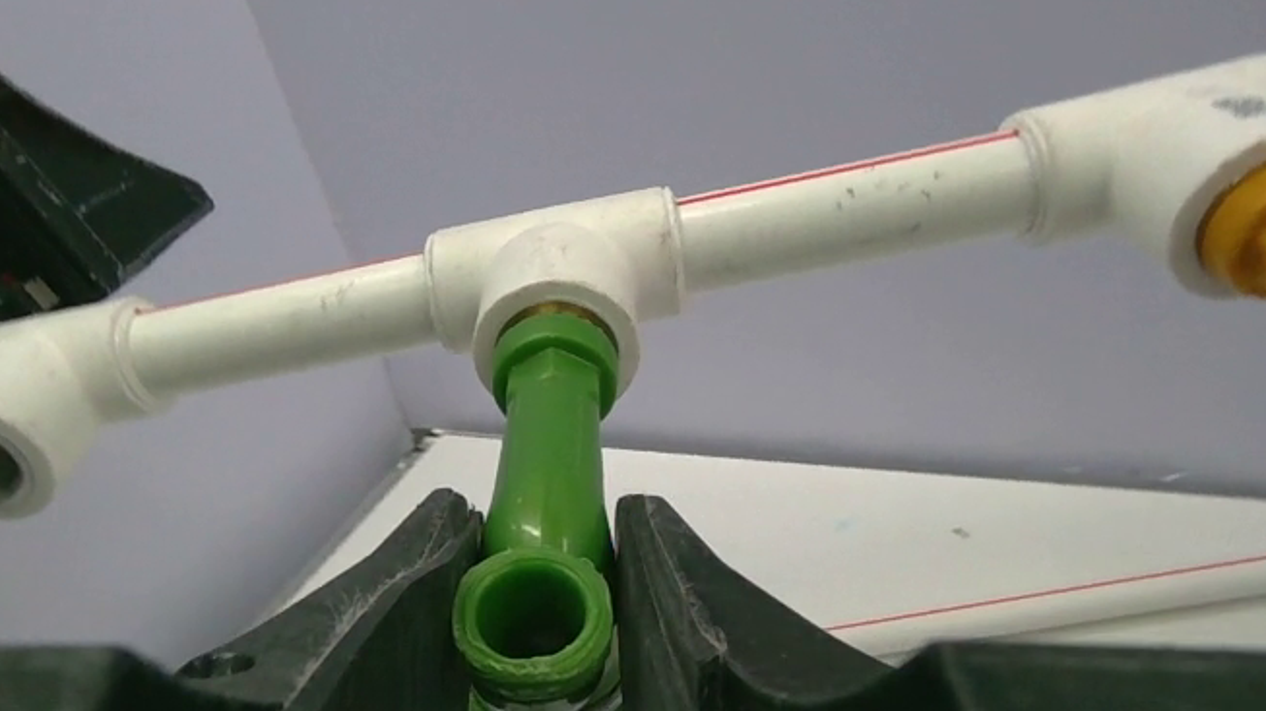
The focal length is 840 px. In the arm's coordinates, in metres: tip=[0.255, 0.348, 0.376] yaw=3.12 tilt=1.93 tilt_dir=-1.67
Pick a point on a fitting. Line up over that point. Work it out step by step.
Fitting: at (30, 378)
Going straight down, the gripper lands at: (549, 514)
Gap right in the picture ≈ -0.132 m
Gap up in the picture ≈ 0.066 m
Picture right, in the arm's axes = (cos(yaw), sin(yaw)) = (cos(3.12), sin(3.12)) = (-1.000, 0.022)
Picture up, in the arm's axes = (-sin(yaw), cos(yaw)) = (-0.022, -1.000)
Move = gap right × picture right + gap up × picture up = -0.132 × (-1.000, 0.022) + 0.066 × (-0.022, -1.000) = (0.131, -0.069) m
Goal = tip + move = (0.255, 0.348) + (0.131, -0.069) = (0.386, 0.279) m
Length of the move = √(0.131² + (-0.069)²) = 0.148 m
Lined up to begin with (within 0.02 m)? 0.148 ≥ 0.02, so no
